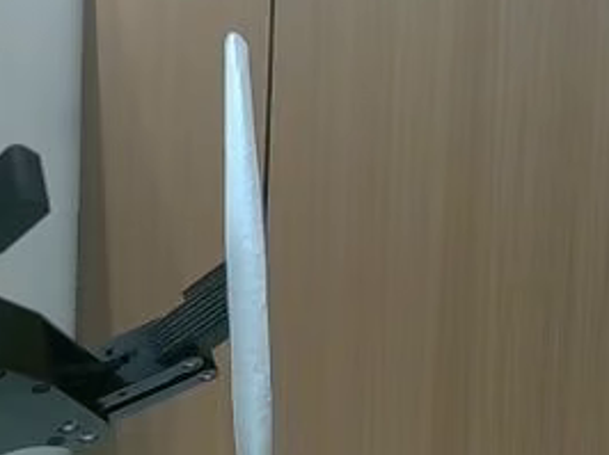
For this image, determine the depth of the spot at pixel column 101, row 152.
Roughly 910mm.
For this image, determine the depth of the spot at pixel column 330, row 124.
Roughly 617mm.
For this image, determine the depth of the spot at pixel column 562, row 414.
Roughly 458mm.
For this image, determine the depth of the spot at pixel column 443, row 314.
Roughly 528mm.
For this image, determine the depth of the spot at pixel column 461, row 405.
Roughly 513mm.
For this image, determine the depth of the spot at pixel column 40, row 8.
Roughly 910mm.
